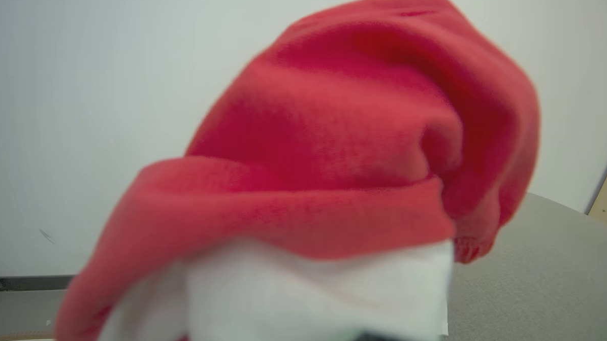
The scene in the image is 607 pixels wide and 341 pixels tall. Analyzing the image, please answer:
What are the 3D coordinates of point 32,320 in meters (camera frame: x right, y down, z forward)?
(-0.618, 0.345, 0.533)

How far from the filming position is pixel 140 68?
0.514 metres

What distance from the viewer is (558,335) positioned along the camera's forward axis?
324mm

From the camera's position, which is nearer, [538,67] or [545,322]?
[545,322]

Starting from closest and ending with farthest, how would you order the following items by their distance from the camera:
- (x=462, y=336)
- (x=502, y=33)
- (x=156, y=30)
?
(x=462, y=336) → (x=156, y=30) → (x=502, y=33)

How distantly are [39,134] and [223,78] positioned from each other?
40.7cm

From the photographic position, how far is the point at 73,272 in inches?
25.72

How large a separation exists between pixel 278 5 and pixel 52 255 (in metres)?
0.832

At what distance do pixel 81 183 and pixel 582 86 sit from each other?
1.490 m

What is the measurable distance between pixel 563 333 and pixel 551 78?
30.17 inches

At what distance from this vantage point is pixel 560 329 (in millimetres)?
333

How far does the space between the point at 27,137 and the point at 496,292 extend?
91.4 cm

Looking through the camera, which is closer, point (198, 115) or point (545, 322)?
point (545, 322)

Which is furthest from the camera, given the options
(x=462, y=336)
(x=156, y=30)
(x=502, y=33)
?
(x=502, y=33)

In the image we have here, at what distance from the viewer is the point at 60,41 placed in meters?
0.456

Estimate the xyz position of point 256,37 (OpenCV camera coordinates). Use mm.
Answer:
(-103, -293, 547)

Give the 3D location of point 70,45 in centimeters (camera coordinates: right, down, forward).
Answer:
(-45.5, -24.3, 46.4)

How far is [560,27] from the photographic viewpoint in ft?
2.189

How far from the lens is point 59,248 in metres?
0.619

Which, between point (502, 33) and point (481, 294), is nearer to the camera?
point (481, 294)

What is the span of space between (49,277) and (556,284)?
1.131 m

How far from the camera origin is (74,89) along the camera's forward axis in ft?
1.624

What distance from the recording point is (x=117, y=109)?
0.533 meters
